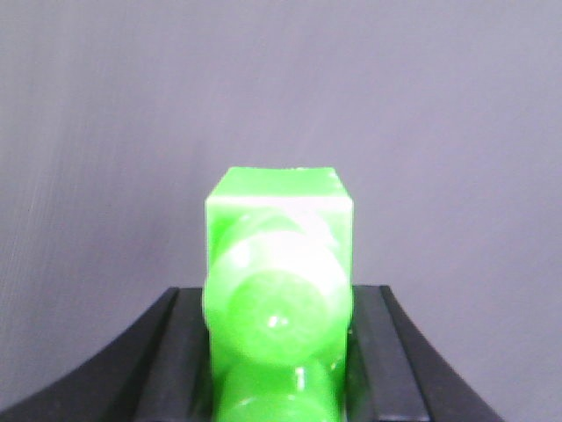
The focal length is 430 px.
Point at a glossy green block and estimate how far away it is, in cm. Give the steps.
Position in the image: (277, 305)
Edge pixels: (204, 294), (351, 295)
Span in the image = sqrt((351 - 204)**2 + (295 - 294)**2) = 147 px
Physical span ~ 3.0 cm
Depth = focal length * physical span / span in the image = 430 * 3.0 / 147 = 8.8 cm
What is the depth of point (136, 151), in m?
0.306
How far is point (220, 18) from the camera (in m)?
0.358
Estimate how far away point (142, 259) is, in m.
0.280
